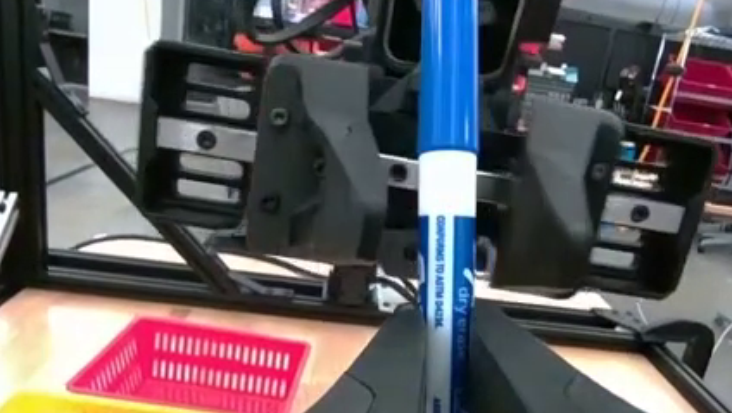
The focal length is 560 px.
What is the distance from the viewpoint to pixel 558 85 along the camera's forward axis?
4.64 m

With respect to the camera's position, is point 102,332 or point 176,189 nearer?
point 176,189

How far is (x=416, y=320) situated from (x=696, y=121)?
527.5 cm

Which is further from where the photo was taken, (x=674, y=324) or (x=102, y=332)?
(x=674, y=324)

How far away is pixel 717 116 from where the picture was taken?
4.50m

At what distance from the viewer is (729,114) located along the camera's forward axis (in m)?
4.46

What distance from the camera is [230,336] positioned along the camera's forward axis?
18.83 inches

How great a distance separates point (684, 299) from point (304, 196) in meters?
3.66

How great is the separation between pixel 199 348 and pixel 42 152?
28.9 centimetres

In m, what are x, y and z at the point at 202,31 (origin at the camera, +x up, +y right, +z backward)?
(1.612, -1.507, -5.287)

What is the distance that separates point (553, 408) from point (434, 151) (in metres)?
0.05

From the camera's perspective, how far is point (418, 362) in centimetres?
7.8

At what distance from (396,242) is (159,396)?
1.153 feet

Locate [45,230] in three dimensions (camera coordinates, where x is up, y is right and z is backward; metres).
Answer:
(-0.027, -0.350, -0.619)

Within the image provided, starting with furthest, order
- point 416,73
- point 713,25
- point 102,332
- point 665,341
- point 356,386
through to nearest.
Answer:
point 713,25 > point 665,341 > point 102,332 > point 416,73 > point 356,386

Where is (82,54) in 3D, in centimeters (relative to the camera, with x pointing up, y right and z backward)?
(139.2, -260.6, -525.4)

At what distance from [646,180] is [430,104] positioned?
0.394ft

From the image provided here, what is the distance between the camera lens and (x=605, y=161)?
163mm

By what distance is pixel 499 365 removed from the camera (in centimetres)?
7.6

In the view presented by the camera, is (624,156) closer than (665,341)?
Yes

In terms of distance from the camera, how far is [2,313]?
0.56m

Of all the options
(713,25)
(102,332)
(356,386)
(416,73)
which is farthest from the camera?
(713,25)

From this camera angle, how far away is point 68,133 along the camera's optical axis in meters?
0.58
